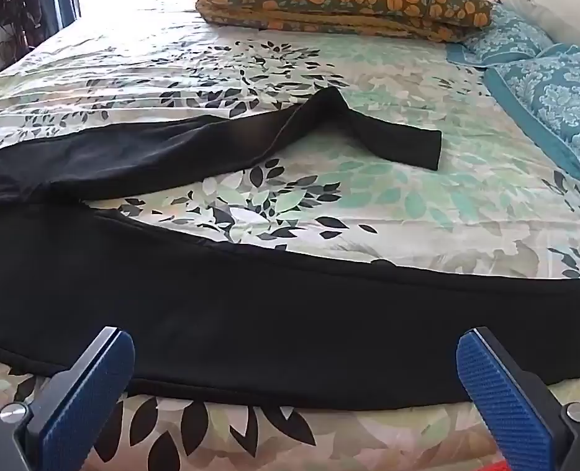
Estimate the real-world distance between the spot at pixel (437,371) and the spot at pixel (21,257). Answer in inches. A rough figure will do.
Approx. 19 inches.
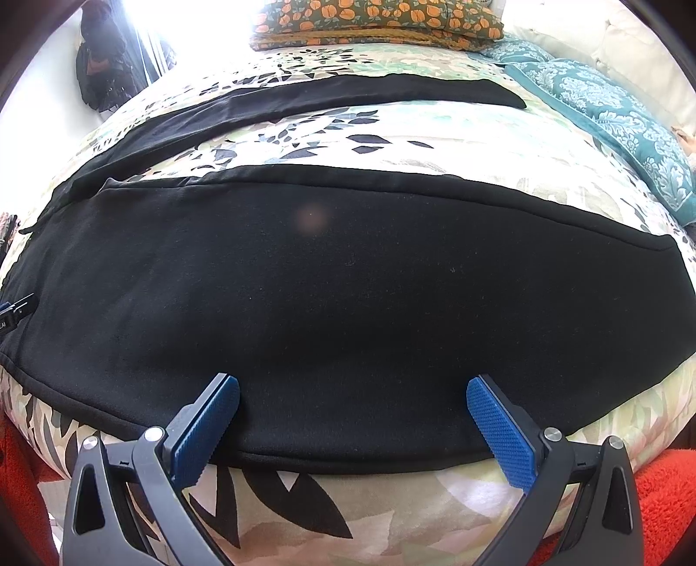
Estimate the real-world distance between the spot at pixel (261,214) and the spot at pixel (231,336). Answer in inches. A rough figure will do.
Approx. 3 inches.
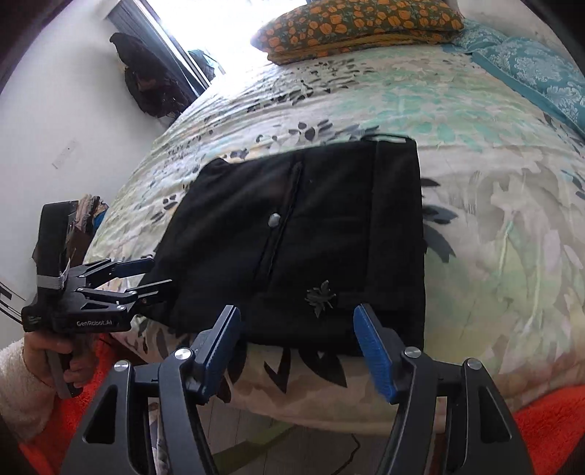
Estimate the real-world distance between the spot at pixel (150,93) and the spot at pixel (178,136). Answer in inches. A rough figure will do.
Approx. 76 inches.
